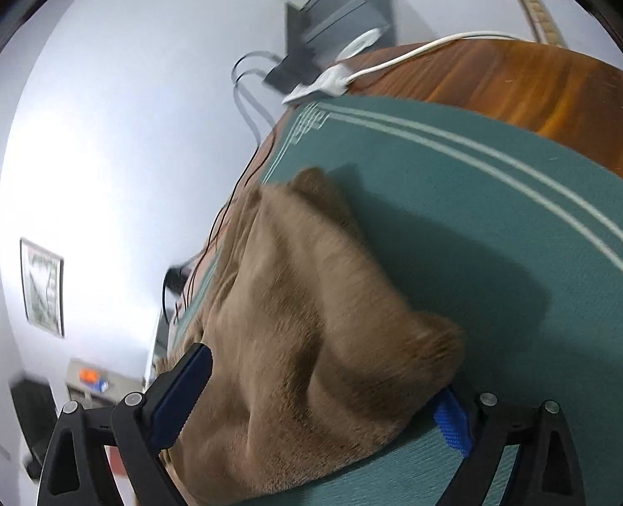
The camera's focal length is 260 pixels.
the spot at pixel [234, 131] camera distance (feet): 5.5
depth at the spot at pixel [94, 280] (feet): 5.8
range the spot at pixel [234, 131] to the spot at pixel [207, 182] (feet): 1.4
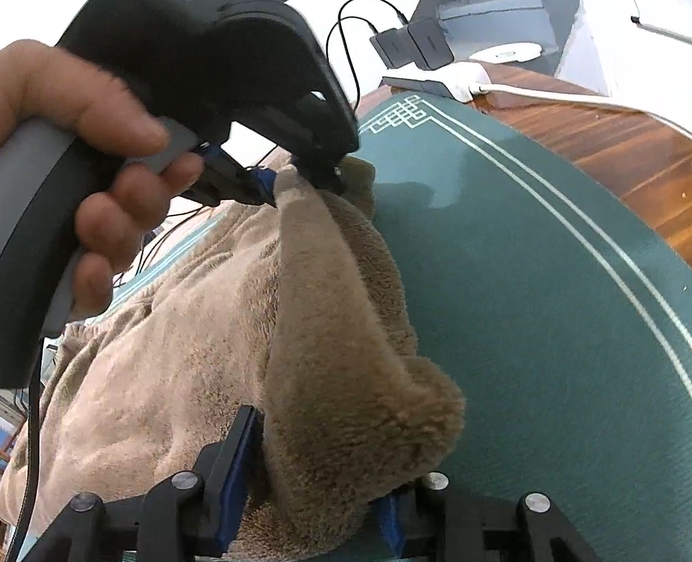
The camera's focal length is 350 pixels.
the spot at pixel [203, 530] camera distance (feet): 0.2
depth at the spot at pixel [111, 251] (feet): 0.3
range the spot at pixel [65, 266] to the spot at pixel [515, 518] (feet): 0.5
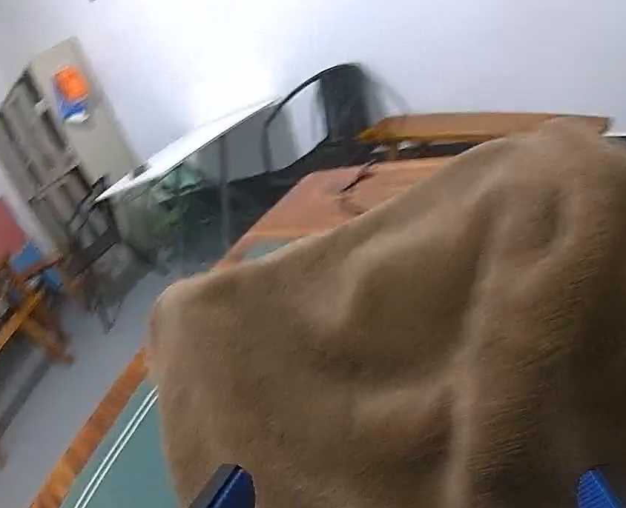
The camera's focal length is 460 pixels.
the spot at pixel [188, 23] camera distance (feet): 7.3
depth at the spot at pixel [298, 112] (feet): 7.2
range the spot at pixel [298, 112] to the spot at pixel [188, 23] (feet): 2.8
